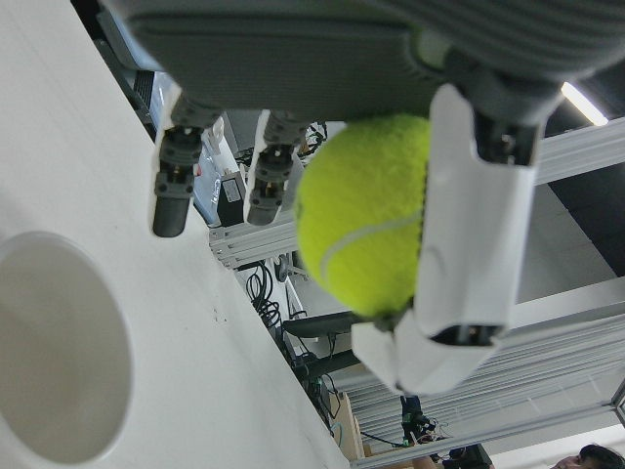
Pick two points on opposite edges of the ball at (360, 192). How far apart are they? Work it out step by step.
True size ≈ 4.7 cm
Endpoints: (349, 309), (367, 120)
Size in the image = sqrt((367 - 349)^2 + (309 - 120)^2) = 190 px
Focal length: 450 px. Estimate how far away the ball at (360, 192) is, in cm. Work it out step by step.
Distance = focal length * true size / size in the image = 450 * 4.7 / 190 = 11.1 cm
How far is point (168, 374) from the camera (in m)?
0.463
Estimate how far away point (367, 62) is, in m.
0.089
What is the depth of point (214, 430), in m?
0.539
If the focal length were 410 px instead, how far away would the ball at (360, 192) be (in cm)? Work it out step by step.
Distance = focal length * true size / size in the image = 410 * 4.7 / 190 = 10.1 cm
